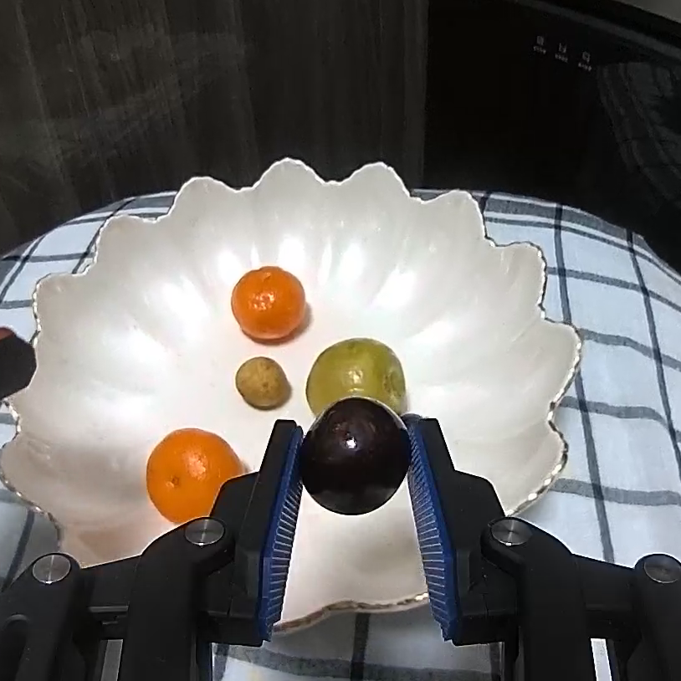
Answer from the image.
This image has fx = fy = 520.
What's the depth to the dark plum at pixel (354, 453)? No need to be exact.
=> 11 centimetres
How wide is the dark plum at pixel (354, 453) where the fingers would close on it? No need to be exact.
=> 3 centimetres
Which is further into the scene, the green fruit at pixel (354, 366) or the bowl at pixel (140, 344)?
=> the bowl
So how far is the bowl at pixel (140, 344) from the dark plum at pixel (354, 453)? No need to be exact.
=> 23 centimetres
